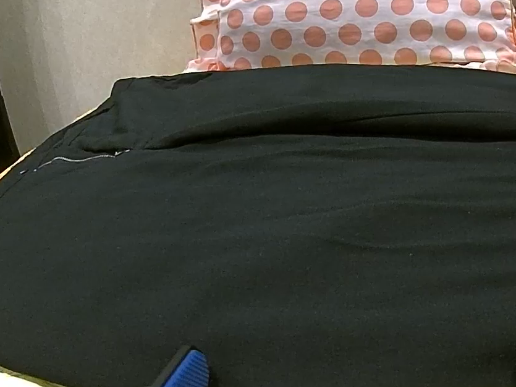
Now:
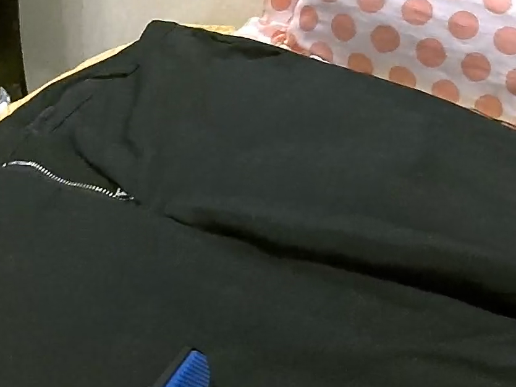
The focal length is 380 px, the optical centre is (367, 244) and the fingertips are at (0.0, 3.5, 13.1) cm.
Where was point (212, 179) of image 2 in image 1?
[171, 126]
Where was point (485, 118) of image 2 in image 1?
[368, 66]
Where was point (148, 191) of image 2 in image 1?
[134, 143]
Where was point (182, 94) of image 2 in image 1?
[148, 105]
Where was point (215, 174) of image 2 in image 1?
[173, 124]
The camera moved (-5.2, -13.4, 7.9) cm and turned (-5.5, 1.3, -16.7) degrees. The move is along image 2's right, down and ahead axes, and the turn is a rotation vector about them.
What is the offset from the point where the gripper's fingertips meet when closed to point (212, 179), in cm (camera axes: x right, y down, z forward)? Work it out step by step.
Same point in image 1: (171, 126)
Lens distortion: too large to triangulate
Depth by eye ≈ 17.8 cm
Right of the camera ≈ -7.8 cm
Down from the camera ≈ -3.3 cm
Offset = (right, down, depth) - fingertips = (-7.8, -3.3, 17.8) - (0.0, 3.5, 13.1) = (-7.8, -6.8, 4.7) cm
Between the fingers? no
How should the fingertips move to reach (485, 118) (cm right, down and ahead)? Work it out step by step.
Same point in image 1: (368, 66)
Lens distortion: too large to triangulate
Depth by eye ≈ 31.3 cm
Right of the camera ≈ 10.4 cm
Down from the camera ≈ -11.2 cm
Offset = (right, down, depth) - fingertips = (10.4, -11.2, 31.3) - (0.0, 3.5, 13.1) = (10.4, -14.7, 18.2) cm
Between the fingers? no
